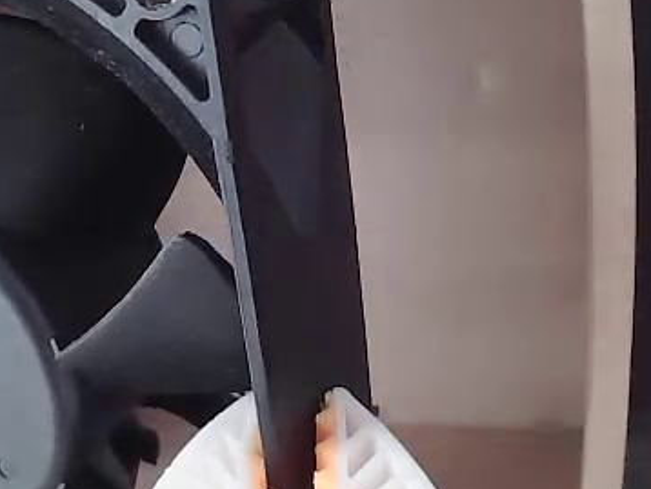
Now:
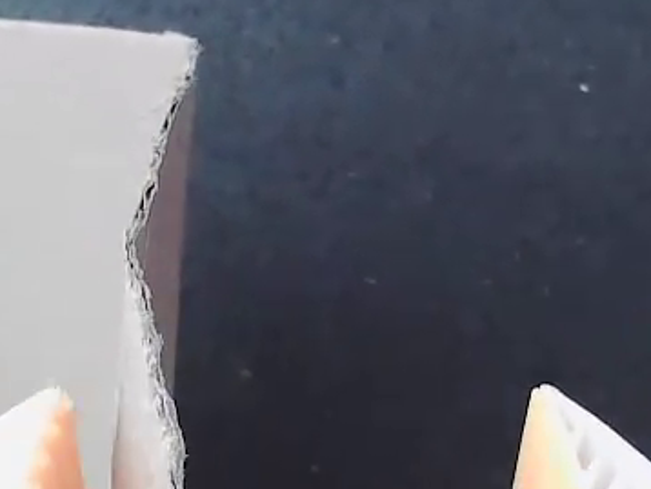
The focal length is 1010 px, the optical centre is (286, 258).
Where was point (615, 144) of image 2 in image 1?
out of view
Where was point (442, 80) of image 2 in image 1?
out of view
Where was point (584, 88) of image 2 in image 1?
out of view
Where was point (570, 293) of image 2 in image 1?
out of view
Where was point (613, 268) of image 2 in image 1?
out of view
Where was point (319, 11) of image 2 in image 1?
out of view
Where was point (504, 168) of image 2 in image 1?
out of view
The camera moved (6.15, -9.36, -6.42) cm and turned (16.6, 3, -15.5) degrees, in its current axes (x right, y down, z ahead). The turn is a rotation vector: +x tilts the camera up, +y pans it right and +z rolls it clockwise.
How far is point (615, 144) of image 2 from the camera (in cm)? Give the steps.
Same point in image 1: out of view, so can't triangulate
Depth by eye ≈ 25.3 cm
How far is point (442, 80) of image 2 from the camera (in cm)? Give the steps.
Same point in image 1: out of view, so can't triangulate
Depth by eye ≈ 26.9 cm
